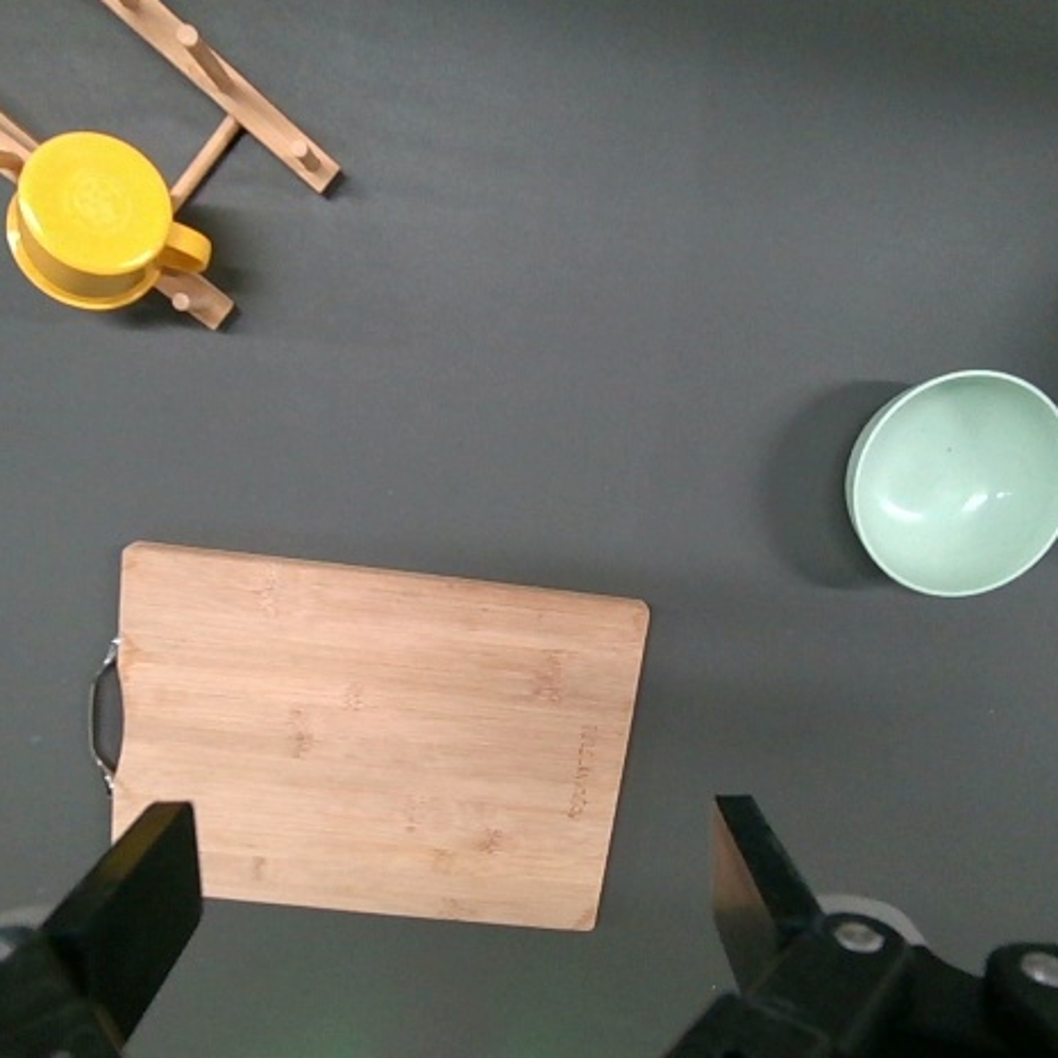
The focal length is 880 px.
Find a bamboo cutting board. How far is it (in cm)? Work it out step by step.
Location: (387, 741)
Opposite edges: (126, 713), (620, 769)
Apparent span = sqrt((620 - 126)^2 + (769 - 713)^2) = 497 px
Physical span ≈ 32.4 cm
Depth = focal length * physical span / apparent span = 880 * 32.4 / 497 = 57.4 cm
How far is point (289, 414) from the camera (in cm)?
54.1
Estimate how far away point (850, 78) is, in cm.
51.6
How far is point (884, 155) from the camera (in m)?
0.525
